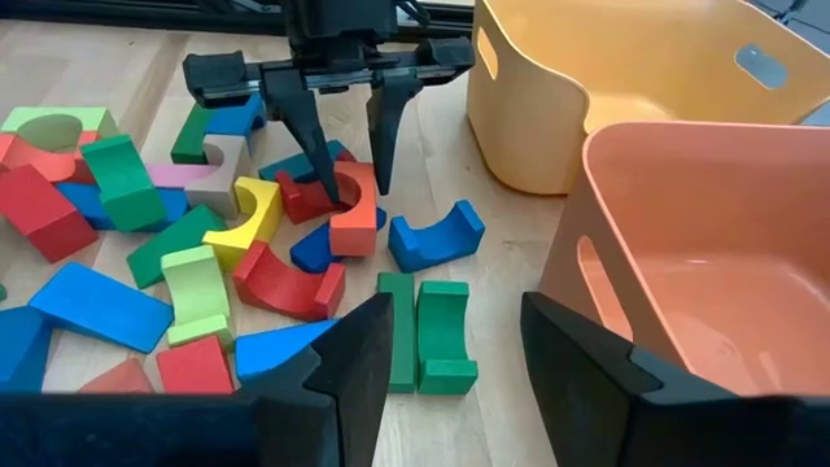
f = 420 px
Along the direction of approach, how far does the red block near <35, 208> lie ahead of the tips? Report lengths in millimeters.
It's 148 mm.
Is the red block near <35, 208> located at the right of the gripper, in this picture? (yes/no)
no
